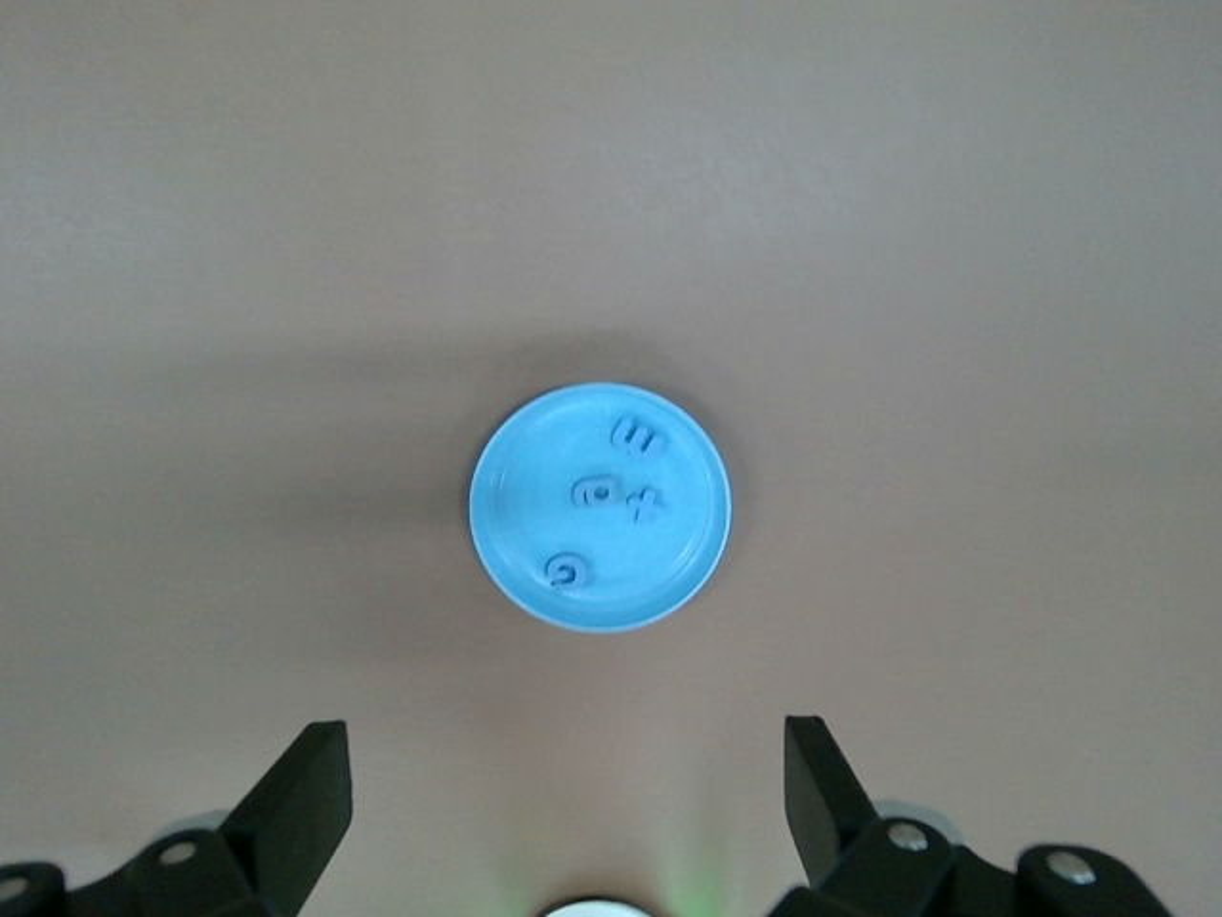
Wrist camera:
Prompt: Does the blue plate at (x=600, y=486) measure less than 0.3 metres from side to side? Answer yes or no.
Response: Yes.

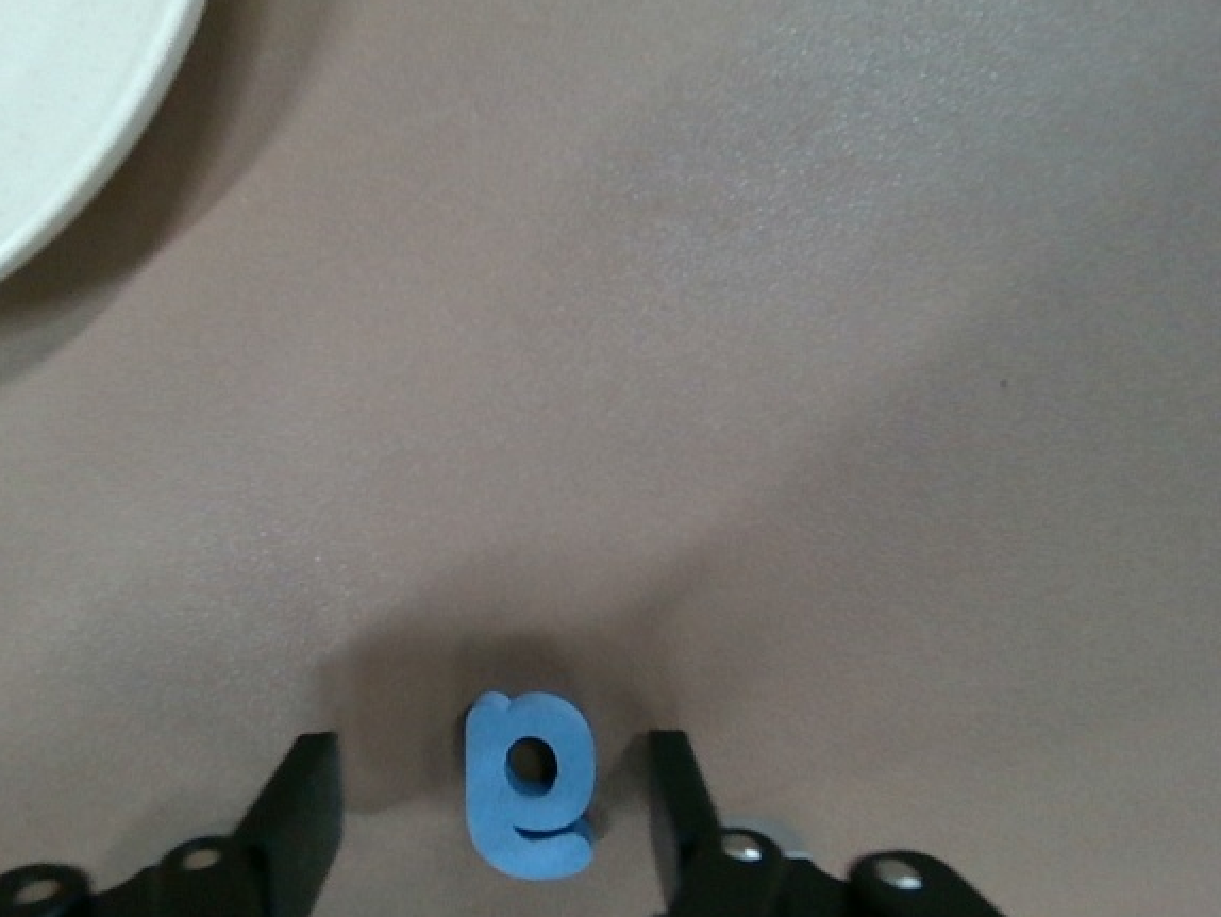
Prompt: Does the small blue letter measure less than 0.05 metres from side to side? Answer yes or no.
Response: Yes.

